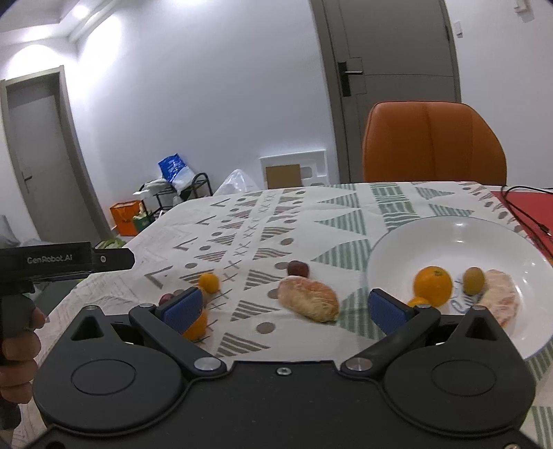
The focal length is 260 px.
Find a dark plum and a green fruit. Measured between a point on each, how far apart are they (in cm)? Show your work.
Dark plum: pixel (297, 268), depth ≈ 27.9 cm
Green fruit: pixel (473, 279), depth ≈ 19.4 cm
Gap in the image plane ≈ 16.5 cm
Depth gap = 27.9 − 19.4 = 8.5 cm
Straight-line distance = √(gap in the image plane² + depth gap²) = √(16.5² + 8.5²) = 18.6 cm
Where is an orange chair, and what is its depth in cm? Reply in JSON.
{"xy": [431, 141], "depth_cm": 66.1}
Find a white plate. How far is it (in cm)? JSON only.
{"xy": [459, 238], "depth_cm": 25.2}
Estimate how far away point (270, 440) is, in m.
0.035
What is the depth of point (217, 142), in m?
1.818
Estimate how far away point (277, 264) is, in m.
0.315
